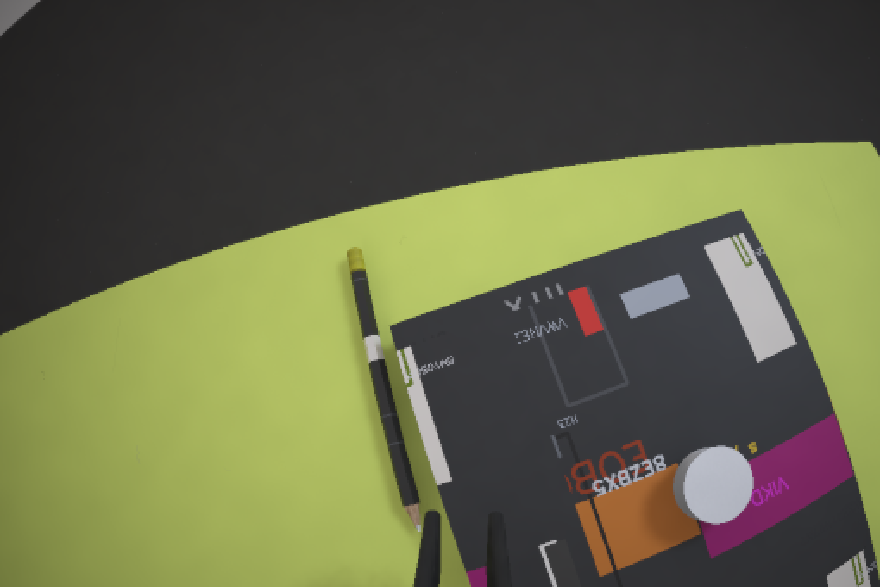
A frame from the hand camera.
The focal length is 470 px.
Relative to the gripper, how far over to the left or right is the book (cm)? right 4.8 centimetres
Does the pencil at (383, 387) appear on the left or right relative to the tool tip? left
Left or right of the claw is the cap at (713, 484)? right
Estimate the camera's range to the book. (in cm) ~15.0 centimetres
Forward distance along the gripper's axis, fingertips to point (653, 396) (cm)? ~3.8 centimetres
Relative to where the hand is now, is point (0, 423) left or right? left
